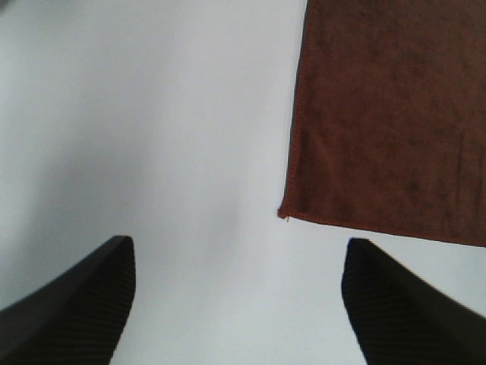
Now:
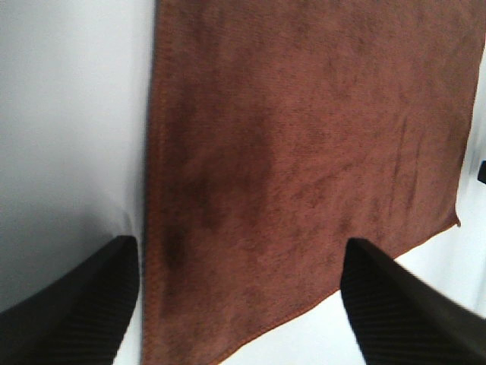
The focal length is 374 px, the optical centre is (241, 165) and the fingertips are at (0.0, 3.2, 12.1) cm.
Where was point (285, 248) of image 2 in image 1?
[367, 176]
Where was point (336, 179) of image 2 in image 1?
[404, 149]
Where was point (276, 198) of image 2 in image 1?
[361, 140]
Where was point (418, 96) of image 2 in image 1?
[472, 118]
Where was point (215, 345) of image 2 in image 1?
[323, 204]
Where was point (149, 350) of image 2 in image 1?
[289, 188]
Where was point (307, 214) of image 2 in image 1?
[383, 162]
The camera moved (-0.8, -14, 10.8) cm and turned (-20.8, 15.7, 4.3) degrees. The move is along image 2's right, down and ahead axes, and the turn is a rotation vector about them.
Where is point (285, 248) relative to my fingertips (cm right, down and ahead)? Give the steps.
Match in image 1: (367, 176)
Lens distortion: small
Corrected for the turn = (367, 176) rotated by (20.8, -15.7, -4.3) degrees = (258, 32)
Shift in y = 32 - 248 = -216 px
Pixels from centre = 32 - 165 = -133 px
Depth = (focal length * move down - pixels from centre * move ahead) / shift = (374 * (-14) - (-133) * 10.8) / (-216) = (-5236 - (-1436.4)) / (-216) = -3799.6 / (-216) = 17.6 cm
Right of the camera = (x - centre x) * depth / focal length = (285 - 241) * 17.6 / 374 = 2.1 cm
Down from the camera = (y - centre y) * depth / focal length = (248 - 165) * 17.6 / 374 = 3.9 cm
From the fingertips = (right, down, depth) - fingertips = (2.1, 3.9, 17.6) - (0.0, 3.2, 12.1) = (2.1, 0.7, 5.5) cm
Between the fingers? no
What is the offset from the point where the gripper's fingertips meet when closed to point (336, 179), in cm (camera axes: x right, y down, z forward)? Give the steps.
Match in image 1: (404, 149)
Lens distortion: small
Corrected for the turn = (404, 149) rotated by (20.8, -15.7, -4.3) degrees = (294, 2)
Shift in y = 2 - 179 = -177 px
Pixels from centre = 2 - 165 = -163 px
Depth = (focal length * move down - pixels from centre * move ahead) / shift = (374 * (-14) - (-163) * 10.8) / (-177) = (-5236 - (-1760.4)) / (-177) = -3475.6 / (-177) = 19.6 cm
Right of the camera = (x - centre x) * depth / focal length = (336 - 241) * 19.6 / 374 = 5.0 cm
Down from the camera = (y - centre y) * depth / focal length = (179 - 165) * 19.6 / 374 = 0.7 cm
From the fingertips = (right, down, depth) - fingertips = (5.0, 0.7, 19.6) - (0.0, 3.2, 12.1) = (5.0, -2.5, 7.5) cm
Between the fingers? no
